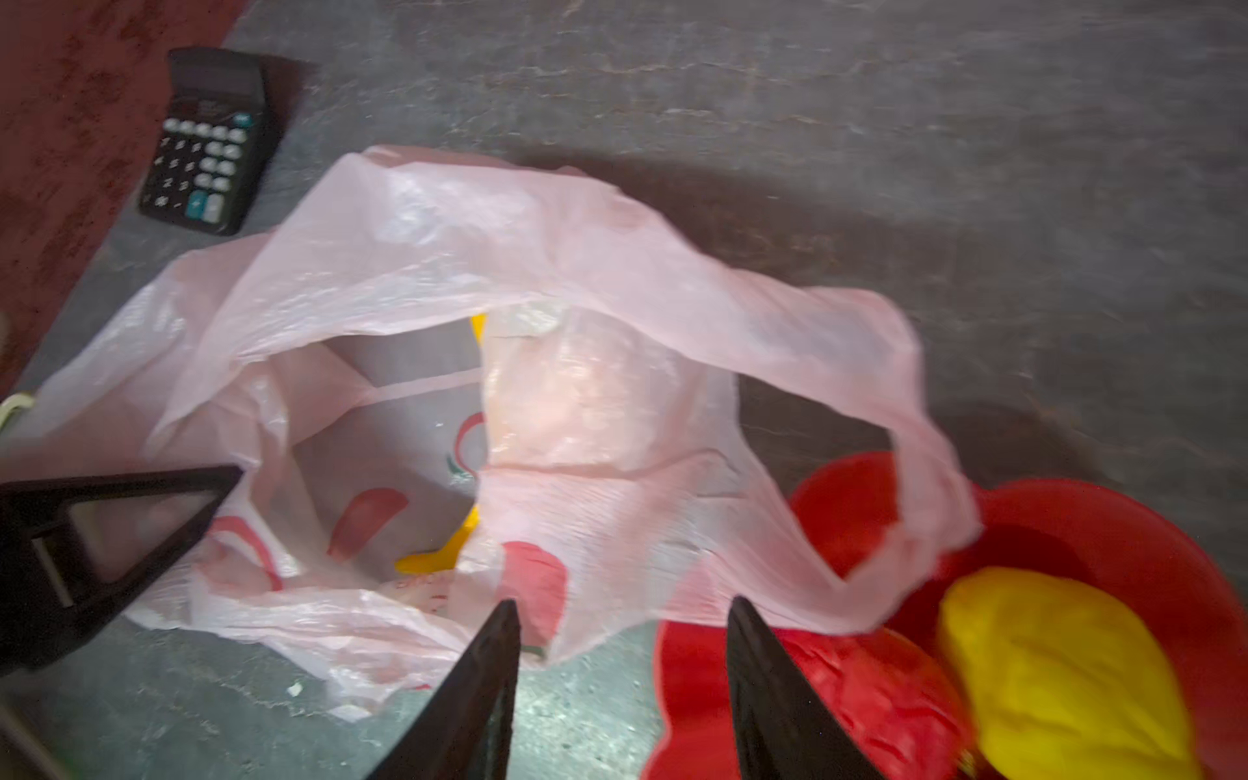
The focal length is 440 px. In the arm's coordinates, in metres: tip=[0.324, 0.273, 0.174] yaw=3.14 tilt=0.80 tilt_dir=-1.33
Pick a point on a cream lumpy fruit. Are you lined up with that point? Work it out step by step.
Cream lumpy fruit: at (580, 398)
Where the gripper would land if lowered vertically: (682, 567)
Gap right in the image ≈ -0.031 m
Gap up in the image ≈ 0.069 m
Image right, in the arm's axes = (cos(yaw), sin(yaw)) = (cos(3.14), sin(3.14)) = (-1.000, 0.002)
Image up, in the arm's axes = (-sin(yaw), cos(yaw)) = (-0.002, -1.000)
Move = gap right × image right + gap up × image up = -0.031 × (-1.000, 0.002) + 0.069 × (-0.002, -1.000) = (0.031, -0.069) m
New position = tip + move = (0.324, 0.273) + (0.031, -0.069) = (0.355, 0.204) m
Distance to move = √(0.031² + (-0.069)²) = 0.076 m
Lined up (within 0.02 m)? 0.076 ≥ 0.02, so no
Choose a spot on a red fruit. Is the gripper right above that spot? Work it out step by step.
Red fruit: at (871, 689)
Where the gripper would land if lowered vertically: (682, 567)
Gap right in the image ≈ 0.071 m
Gap up in the image ≈ -0.034 m
Image right, in the arm's axes = (cos(yaw), sin(yaw)) = (cos(3.14), sin(3.14)) = (-1.000, 0.002)
Image up, in the arm's axes = (-sin(yaw), cos(yaw)) = (-0.002, -1.000)
Move = gap right × image right + gap up × image up = 0.071 × (-1.000, 0.002) + (-0.034) × (-0.002, -1.000) = (-0.071, 0.034) m
New position = tip + move = (0.324, 0.273) + (-0.071, 0.034) = (0.253, 0.307) m
Distance to move = √((-0.071)² + 0.034²) = 0.079 m
Lined up (within 0.02 m)? 0.079 ≥ 0.02, so no
